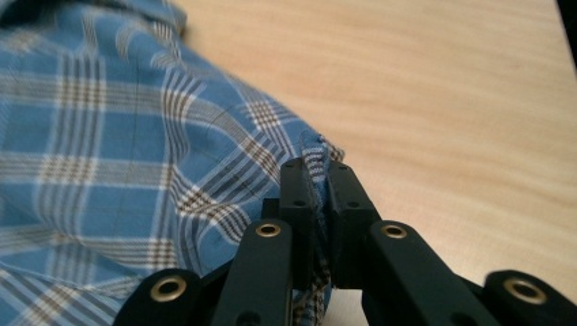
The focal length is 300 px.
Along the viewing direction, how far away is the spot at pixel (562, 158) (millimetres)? About 170 millimetres.
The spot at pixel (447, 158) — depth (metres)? The depth is 0.167 metres.
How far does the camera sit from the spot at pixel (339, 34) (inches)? Around 9.5 inches.
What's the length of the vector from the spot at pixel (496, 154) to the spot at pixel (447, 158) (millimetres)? They're about 31 millimetres apart.
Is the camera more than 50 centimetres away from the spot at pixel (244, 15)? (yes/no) No
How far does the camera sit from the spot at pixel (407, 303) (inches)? The spot at pixel (407, 303) sits about 2.0 inches away.
